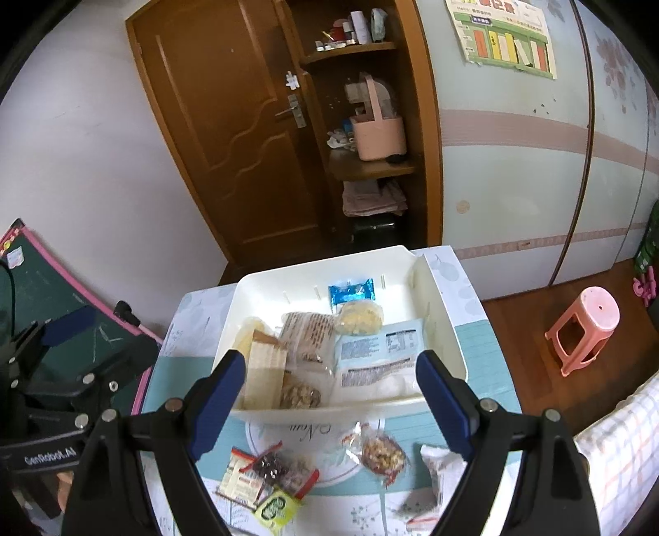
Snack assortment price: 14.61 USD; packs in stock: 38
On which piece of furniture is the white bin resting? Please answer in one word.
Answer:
Table
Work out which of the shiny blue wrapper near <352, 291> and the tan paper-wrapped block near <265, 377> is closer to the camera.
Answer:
tan paper-wrapped block
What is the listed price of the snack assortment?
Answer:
14.61 USD
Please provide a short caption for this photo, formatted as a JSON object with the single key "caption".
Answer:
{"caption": "Robot grippers beside a white bin of packaged food on a table"}
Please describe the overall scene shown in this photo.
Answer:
A white bin holding several packaged items stands on a table with a patterned cloth, with more small packets lying in front of it and black gripper arms reaching in from the lower edge. Behind the table are a brown wooden door, open shelves and a pale wardrobe with sliding panels. A small stool stands on the wooden floor to the right.
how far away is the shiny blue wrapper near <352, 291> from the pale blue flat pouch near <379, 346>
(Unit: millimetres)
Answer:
117
